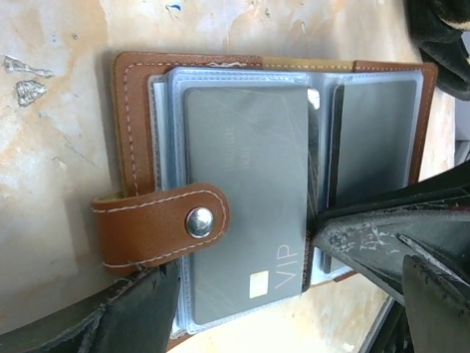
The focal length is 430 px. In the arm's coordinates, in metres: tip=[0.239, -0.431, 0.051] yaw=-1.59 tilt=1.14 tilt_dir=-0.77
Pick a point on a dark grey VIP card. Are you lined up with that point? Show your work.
Dark grey VIP card: pixel (244, 122)
Spot straight below the gripper: (237, 256)
Error right in the image ≈ -0.004 m
Error up in the image ≈ 0.049 m
Image right, in the arm's axes = (cos(yaw), sin(yaw)) = (cos(-1.59), sin(-1.59)) = (-0.019, -1.000)
Image up, in the arm's axes = (-sin(yaw), cos(yaw)) = (1.000, -0.019)
Move = error right × image right + error up × image up = -0.004 × (-0.019, -1.000) + 0.049 × (1.000, -0.019) = (0.049, 0.003) m
Target = tip + move = (0.239, -0.431) + (0.049, 0.003) = (0.288, -0.428) m
Length of the move = √(0.049² + 0.003²) = 0.049 m
Lined up (within 0.02 m)? 0.049 ≥ 0.02, so no
